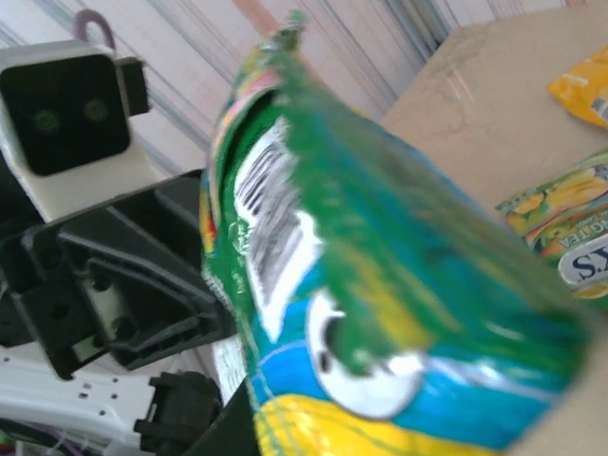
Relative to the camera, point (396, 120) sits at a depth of 0.772 m.
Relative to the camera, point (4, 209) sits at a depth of 0.178 m.
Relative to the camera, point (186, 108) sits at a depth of 0.714 m.
